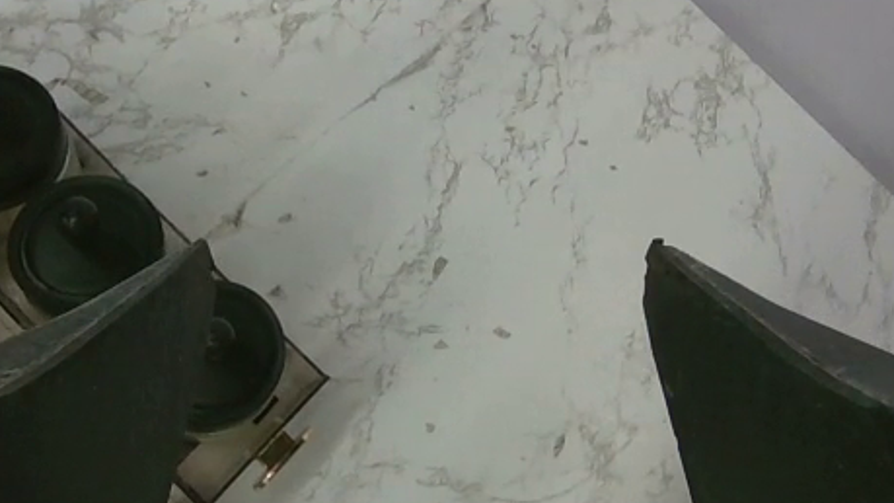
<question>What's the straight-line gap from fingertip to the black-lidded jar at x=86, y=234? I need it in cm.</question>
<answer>about 21.6 cm</answer>
